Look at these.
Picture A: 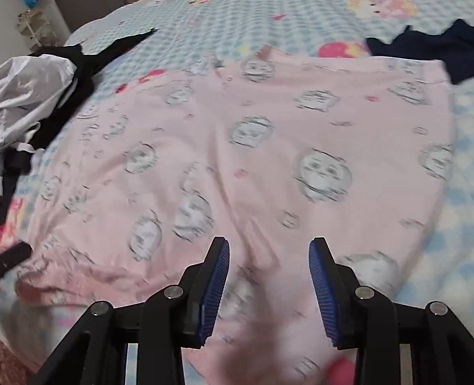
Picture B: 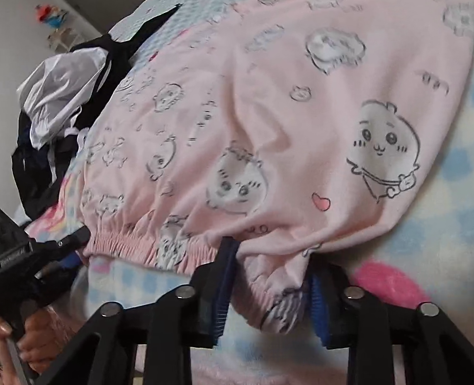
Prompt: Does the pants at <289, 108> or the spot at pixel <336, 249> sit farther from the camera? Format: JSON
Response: {"value": "pants at <289, 108>"}

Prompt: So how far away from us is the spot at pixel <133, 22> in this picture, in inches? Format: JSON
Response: {"value_in": 35.7}

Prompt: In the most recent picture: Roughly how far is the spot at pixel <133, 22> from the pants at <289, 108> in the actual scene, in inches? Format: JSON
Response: {"value_in": 46.2}

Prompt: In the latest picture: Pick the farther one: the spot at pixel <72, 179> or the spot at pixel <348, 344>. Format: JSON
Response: {"value": "spot at pixel <72, 179>"}

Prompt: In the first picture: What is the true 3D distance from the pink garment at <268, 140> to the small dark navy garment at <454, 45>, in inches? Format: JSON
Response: {"value_in": 11.8}

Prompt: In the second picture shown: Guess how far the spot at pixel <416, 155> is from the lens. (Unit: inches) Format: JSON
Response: {"value_in": 3.4}

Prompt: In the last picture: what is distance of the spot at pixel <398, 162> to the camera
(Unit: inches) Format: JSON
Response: {"value_in": 3.6}

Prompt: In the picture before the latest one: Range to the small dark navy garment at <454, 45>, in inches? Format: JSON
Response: {"value_in": 8.0}

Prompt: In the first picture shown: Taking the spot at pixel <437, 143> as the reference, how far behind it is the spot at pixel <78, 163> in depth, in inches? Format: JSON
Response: {"value_in": 5.8}

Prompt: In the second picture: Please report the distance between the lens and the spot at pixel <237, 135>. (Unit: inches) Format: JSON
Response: {"value_in": 5.8}

